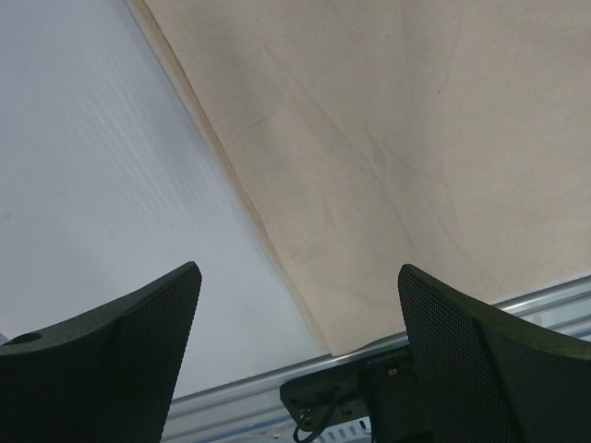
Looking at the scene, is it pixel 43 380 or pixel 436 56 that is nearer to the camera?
pixel 43 380

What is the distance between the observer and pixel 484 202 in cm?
23.4

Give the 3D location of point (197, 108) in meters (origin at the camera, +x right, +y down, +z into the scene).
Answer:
(-0.055, -0.061, 0.189)

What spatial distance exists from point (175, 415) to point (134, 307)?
28.2cm

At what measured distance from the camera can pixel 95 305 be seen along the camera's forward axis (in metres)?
0.252

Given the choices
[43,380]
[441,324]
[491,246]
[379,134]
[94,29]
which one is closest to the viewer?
[43,380]

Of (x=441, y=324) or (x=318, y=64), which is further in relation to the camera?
(x=318, y=64)

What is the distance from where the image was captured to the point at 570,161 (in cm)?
22.3

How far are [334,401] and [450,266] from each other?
0.168 metres

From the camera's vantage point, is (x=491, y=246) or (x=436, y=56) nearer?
(x=436, y=56)

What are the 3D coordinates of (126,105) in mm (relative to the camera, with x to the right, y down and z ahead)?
(-91, -62, 186)

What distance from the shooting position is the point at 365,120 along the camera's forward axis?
19.9 centimetres

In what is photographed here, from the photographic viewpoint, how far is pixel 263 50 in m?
0.177

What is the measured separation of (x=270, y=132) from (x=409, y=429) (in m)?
0.227

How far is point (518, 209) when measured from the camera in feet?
0.785

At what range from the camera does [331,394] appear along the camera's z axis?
1.064 ft

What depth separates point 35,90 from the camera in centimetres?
17.8

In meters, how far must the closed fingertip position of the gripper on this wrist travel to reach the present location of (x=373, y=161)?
0.096

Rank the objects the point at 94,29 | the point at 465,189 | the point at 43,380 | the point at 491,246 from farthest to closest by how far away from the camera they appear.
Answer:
the point at 491,246
the point at 465,189
the point at 94,29
the point at 43,380

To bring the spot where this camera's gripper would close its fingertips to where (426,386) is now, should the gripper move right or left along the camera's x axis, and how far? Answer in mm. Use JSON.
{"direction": "right", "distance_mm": 42}

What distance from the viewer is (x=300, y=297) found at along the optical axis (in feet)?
0.868

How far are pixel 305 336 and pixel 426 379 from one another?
0.582ft

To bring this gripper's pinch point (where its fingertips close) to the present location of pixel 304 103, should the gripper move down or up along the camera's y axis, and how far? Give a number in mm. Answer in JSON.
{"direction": "up", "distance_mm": 85}

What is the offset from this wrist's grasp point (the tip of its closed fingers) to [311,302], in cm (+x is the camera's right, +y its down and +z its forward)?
(0.9, 3.8, 11.9)

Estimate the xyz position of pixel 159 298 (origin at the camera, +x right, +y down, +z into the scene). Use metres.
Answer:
(-0.043, 0.022, 0.108)

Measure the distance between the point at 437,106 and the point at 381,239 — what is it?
0.296ft

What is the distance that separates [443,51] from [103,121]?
18.1 cm
